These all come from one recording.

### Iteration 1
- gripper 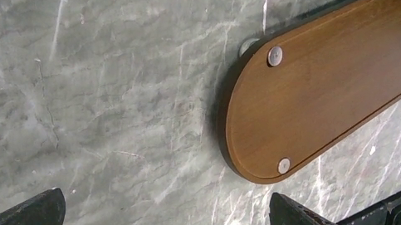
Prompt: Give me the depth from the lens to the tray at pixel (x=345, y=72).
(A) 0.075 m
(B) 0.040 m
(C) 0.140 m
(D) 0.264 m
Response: (D)


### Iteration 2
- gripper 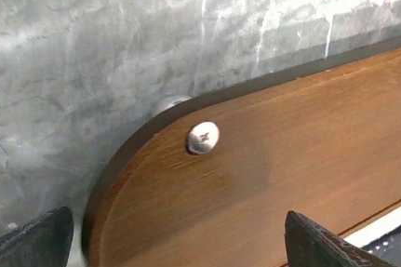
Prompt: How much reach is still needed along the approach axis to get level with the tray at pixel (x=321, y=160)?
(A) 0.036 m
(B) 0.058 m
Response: (A)


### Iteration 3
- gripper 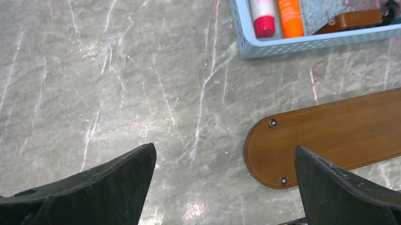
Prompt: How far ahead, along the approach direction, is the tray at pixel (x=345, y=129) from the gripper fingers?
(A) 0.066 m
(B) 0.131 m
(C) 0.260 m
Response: (B)


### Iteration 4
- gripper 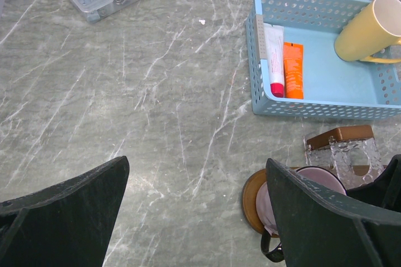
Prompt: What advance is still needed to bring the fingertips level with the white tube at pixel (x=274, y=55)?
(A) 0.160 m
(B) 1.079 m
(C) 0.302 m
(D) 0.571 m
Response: (C)

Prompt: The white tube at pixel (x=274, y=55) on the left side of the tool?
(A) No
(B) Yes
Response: (A)


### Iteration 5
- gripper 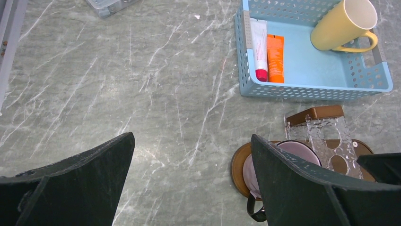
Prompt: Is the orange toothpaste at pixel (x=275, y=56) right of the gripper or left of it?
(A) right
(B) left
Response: (A)

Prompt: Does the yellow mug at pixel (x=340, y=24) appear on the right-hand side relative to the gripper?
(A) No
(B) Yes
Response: (B)

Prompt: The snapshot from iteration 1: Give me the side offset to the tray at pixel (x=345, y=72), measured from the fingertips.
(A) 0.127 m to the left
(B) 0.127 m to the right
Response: (B)


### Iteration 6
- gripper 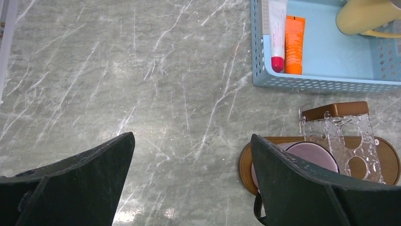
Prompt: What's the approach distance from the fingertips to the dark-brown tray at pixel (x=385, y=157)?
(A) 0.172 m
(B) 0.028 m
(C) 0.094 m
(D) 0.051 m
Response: (C)

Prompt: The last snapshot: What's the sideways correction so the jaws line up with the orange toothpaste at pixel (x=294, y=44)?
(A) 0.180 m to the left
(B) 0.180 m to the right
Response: (B)

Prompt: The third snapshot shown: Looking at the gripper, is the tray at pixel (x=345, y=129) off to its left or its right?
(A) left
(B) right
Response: (B)

